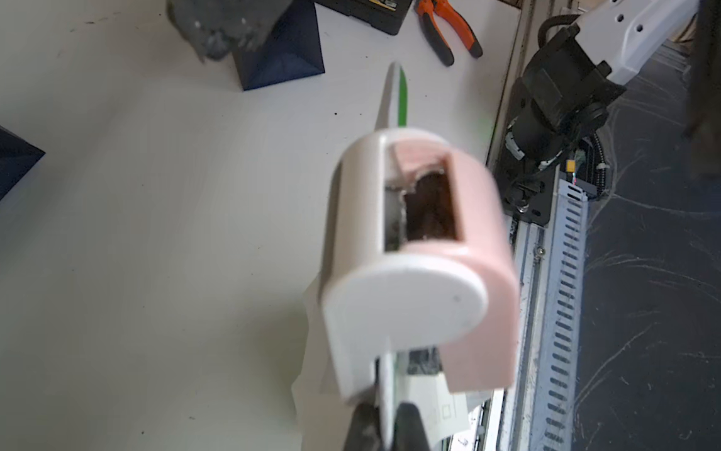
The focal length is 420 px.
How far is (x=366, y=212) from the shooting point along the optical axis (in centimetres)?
7.7

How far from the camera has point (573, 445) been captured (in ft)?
1.241

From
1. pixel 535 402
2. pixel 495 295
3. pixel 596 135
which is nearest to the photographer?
pixel 495 295

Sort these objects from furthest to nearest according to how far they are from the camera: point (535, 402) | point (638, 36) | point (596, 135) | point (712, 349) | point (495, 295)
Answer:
1. point (596, 135)
2. point (712, 349)
3. point (535, 402)
4. point (638, 36)
5. point (495, 295)

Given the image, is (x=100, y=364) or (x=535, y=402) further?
(x=535, y=402)

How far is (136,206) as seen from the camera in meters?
0.412

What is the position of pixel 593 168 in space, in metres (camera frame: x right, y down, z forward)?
(0.288, -0.067, 0.497)

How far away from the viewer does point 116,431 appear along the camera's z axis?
34.5 cm

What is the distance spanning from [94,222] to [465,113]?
409 millimetres

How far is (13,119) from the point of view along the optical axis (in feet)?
1.411

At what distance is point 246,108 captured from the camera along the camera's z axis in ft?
1.542

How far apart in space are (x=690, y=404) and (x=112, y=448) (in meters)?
0.510

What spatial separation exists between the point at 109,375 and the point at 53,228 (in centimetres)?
13.6

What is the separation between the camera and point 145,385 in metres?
0.359

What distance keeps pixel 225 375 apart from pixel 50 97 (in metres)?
0.323

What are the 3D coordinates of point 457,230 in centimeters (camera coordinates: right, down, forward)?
(1.8, 0.1, 7.6)

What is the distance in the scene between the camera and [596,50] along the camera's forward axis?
0.362 metres

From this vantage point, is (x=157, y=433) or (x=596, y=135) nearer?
(x=157, y=433)

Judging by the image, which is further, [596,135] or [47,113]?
[596,135]

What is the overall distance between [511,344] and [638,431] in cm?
41.1

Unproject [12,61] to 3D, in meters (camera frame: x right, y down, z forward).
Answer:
(-0.363, -0.163, 0.454)

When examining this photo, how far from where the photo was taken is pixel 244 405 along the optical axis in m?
0.362

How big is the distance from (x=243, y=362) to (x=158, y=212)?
0.156 metres
